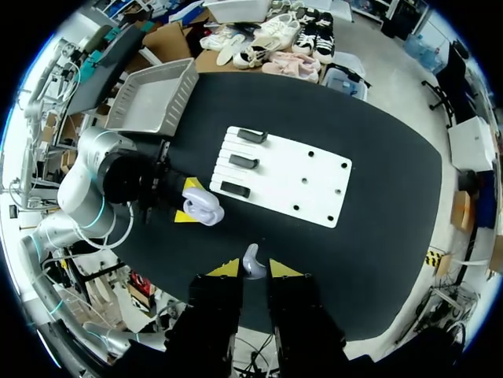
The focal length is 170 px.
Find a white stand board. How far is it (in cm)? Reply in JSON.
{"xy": [299, 180], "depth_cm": 34.4}
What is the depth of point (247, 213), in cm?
37.1
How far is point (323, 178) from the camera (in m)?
0.34
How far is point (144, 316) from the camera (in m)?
1.34
